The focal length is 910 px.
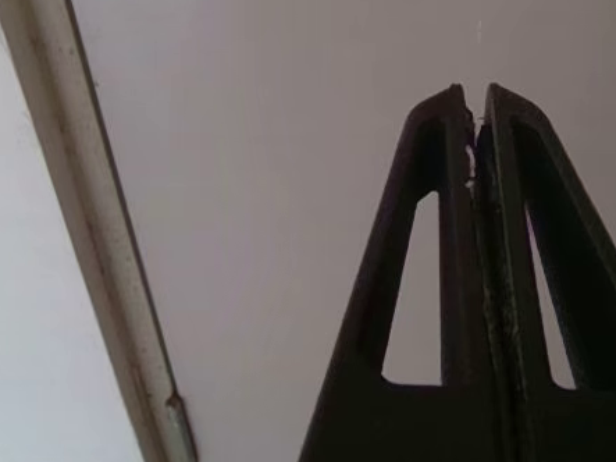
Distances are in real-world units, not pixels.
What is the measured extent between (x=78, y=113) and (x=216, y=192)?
0.379 ft

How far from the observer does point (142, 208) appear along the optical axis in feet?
2.335

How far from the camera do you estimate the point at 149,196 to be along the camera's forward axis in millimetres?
702

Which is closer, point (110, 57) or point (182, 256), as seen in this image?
point (110, 57)

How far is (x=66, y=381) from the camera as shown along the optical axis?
82.0 centimetres

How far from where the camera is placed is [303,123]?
64.5 centimetres

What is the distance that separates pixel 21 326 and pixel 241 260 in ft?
0.629

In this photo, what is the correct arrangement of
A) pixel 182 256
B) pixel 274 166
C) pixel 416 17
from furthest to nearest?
pixel 182 256 > pixel 274 166 > pixel 416 17

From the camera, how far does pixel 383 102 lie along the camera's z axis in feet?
2.054

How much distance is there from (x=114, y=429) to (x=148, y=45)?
402mm

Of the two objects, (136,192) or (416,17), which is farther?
(136,192)

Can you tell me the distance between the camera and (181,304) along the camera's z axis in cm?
78.3

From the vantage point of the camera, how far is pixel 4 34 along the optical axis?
0.579m

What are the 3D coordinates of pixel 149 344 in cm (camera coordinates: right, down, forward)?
(-13.6, 9.8, 82.3)

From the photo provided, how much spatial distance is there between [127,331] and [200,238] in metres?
0.134

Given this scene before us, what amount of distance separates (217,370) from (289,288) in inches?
5.12

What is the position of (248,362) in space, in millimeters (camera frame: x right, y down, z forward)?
(-50, 116, 828)

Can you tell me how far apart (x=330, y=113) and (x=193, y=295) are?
0.731ft

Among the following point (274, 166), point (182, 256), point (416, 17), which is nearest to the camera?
point (416, 17)

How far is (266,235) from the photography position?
2.370 feet

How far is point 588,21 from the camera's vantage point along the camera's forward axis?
1.868 ft

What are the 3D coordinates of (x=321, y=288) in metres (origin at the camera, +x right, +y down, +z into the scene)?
(0.014, 0.047, 0.757)
